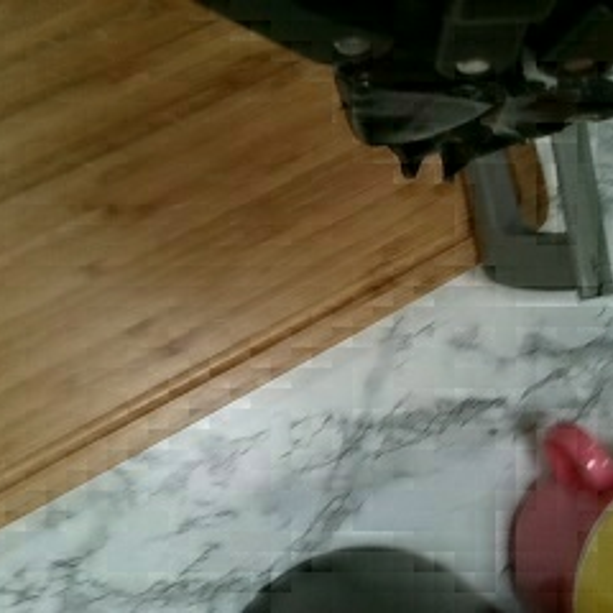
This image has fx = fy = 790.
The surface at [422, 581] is 2.2 cm above the countertop.
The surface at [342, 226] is 1.5 cm above the countertop.
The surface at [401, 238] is 1.6 cm above the countertop.
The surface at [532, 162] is 1.6 cm above the countertop.
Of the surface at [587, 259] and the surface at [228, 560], the surface at [587, 259] is higher.
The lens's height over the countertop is 39.9 cm.
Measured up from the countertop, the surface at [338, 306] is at 1.6 cm.
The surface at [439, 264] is 1.7 cm above the countertop.
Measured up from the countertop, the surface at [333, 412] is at 0.0 cm.
